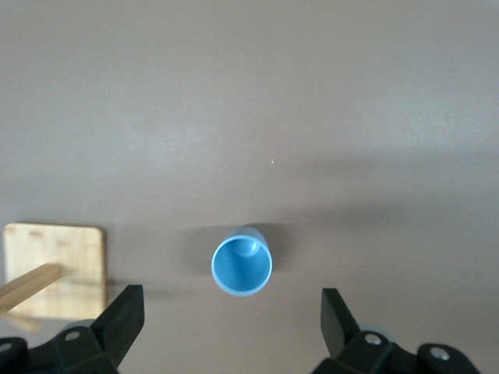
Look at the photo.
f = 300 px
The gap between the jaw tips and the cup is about 32 cm.
